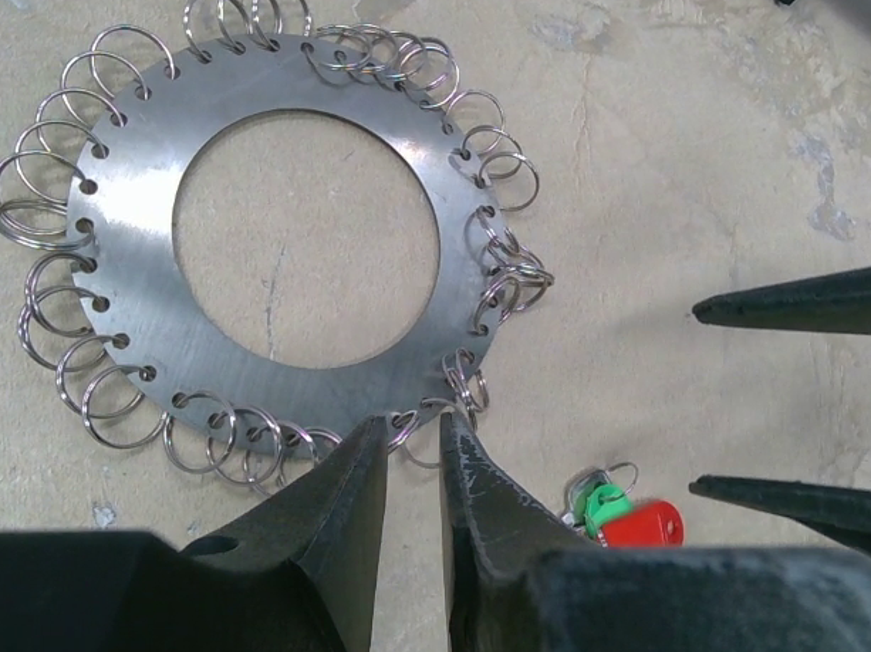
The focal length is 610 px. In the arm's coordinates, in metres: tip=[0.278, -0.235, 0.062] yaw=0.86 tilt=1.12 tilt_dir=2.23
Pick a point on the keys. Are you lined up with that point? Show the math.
Keys: at (631, 519)
Spot straight below the gripper: (360, 441)
Error right in the picture ≈ 0.101 m
Error up in the picture ≈ -0.027 m
Picture right, in the arm's axes = (cos(yaw), sin(yaw)) = (cos(0.86), sin(0.86)) = (0.652, 0.758)
Picture up, in the arm's axes = (-sin(yaw), cos(yaw)) = (-0.758, 0.652)
Move = error right · picture right + error up · picture up = 0.101 · (0.652, 0.758) + (-0.027) · (-0.758, 0.652) = (0.086, 0.059) m
Goal = tip + move = (0.278, -0.235) + (0.086, 0.059) = (0.364, -0.176) m
Length of the move = √(0.086² + 0.059²) = 0.104 m
Lined up (within 0.02 m)? 0.104 ≥ 0.02, so no
